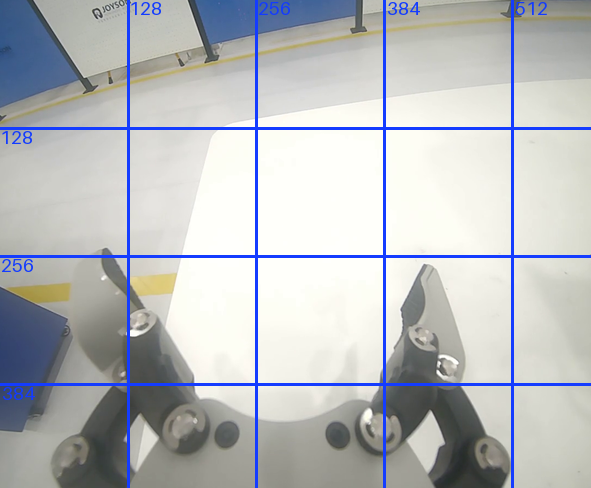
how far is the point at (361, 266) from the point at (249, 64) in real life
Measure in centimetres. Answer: 280.3 cm.
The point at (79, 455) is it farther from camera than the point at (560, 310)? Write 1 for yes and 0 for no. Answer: 0
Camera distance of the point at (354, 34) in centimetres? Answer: 247.2 cm.
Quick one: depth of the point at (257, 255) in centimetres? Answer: 33.3 cm.
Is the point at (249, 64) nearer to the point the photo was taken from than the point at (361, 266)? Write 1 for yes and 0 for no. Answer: 0
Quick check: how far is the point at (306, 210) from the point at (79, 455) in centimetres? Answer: 33.5 cm.
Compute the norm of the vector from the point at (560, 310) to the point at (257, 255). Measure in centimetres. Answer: 32.5 cm.
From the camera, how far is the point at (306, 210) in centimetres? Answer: 36.9 cm.
